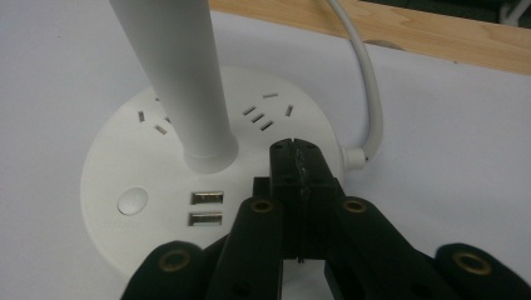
will need to grip the round button, how wide is it roughly 1.2 centimetres
For this image, determine the depth of the round button. Around 11.0 centimetres.
How far is the round button located at column 133, row 201 away from the wooden strip located at column 401, row 28? That's roughly 26.9 centimetres.
As seen in the photo, which lies farther from the camera: the stem or the wooden strip? The wooden strip is more distant.
